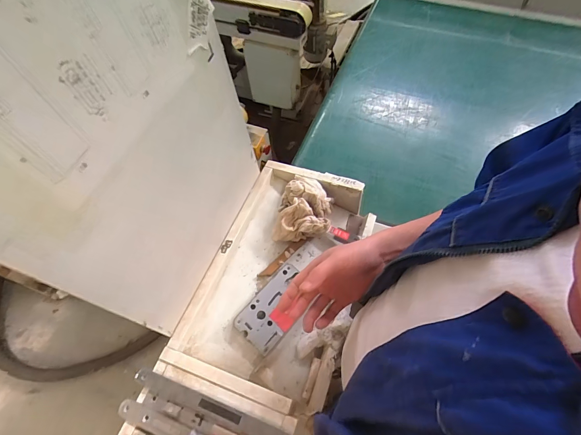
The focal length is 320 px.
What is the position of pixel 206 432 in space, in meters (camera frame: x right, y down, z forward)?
(-0.108, 0.279, 0.423)

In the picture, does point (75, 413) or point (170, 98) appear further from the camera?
point (75, 413)

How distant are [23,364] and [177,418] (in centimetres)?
172.1

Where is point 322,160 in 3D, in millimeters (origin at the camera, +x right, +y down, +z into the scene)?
(102, -181, 990)

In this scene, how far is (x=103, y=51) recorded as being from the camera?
0.27m

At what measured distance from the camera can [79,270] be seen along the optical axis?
30.2 cm

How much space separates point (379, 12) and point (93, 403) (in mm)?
2210

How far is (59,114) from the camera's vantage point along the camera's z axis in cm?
25.0

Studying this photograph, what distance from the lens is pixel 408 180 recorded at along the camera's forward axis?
90.8 cm

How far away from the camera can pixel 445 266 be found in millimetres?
293

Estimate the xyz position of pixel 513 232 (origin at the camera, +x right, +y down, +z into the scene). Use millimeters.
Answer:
(169, 11, 233)

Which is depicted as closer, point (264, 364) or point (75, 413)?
point (264, 364)

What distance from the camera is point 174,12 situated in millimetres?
328

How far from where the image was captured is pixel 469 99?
1032 millimetres

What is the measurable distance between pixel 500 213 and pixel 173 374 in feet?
1.51

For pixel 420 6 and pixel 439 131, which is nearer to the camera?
pixel 439 131

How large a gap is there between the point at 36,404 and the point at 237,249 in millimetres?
1720

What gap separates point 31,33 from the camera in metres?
0.22

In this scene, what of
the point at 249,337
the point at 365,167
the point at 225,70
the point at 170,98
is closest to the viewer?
the point at 170,98

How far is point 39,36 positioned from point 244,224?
0.40 metres

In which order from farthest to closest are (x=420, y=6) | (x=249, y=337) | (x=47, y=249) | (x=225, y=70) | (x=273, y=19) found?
(x=273, y=19) → (x=420, y=6) → (x=249, y=337) → (x=225, y=70) → (x=47, y=249)

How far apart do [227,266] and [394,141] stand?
710mm

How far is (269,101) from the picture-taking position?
78.60 inches
